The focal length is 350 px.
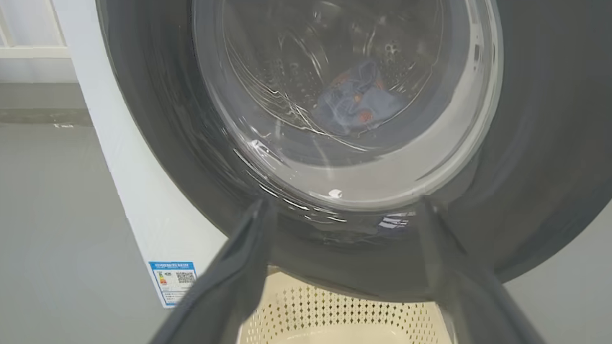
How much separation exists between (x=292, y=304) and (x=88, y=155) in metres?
0.78

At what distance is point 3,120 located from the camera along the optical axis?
1.13 meters

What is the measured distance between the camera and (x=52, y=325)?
641 millimetres

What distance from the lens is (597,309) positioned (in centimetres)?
59.2

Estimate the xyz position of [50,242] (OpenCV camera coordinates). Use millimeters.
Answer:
(-520, 144, 788)

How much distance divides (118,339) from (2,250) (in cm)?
36.8

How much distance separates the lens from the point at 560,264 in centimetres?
68.5

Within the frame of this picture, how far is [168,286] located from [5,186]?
2.036 feet

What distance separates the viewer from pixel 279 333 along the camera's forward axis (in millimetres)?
589

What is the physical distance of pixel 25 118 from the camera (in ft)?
3.68

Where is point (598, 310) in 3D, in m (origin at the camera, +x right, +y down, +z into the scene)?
(0.543, 0.263, 0.592)

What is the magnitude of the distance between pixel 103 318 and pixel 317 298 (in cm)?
37.1

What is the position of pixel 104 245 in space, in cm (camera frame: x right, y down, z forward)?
(-41.0, 14.9, 78.3)

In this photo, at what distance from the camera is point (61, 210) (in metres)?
0.86

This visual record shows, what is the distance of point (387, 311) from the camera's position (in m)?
0.58

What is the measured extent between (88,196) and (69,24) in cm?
61.9

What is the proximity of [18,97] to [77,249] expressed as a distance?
26.11 inches

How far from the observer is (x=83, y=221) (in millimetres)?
835
